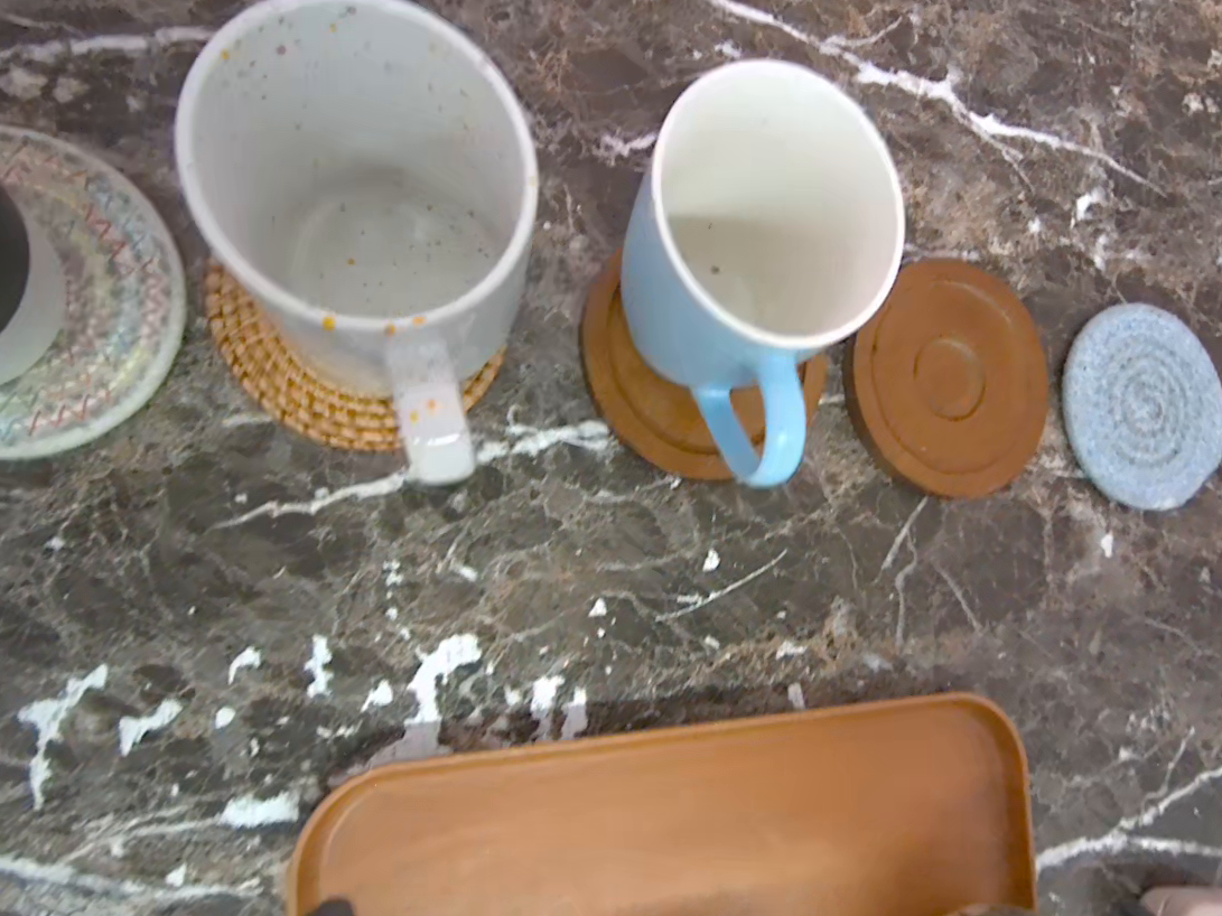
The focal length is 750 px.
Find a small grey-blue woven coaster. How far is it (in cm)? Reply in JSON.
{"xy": [1143, 383], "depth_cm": 40.2}
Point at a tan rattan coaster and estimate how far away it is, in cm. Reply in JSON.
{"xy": [351, 420], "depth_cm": 28.6}
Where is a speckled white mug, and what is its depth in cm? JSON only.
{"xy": [358, 168], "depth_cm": 27.9}
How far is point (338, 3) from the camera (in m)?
0.208
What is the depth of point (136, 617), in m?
0.264
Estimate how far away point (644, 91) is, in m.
0.339
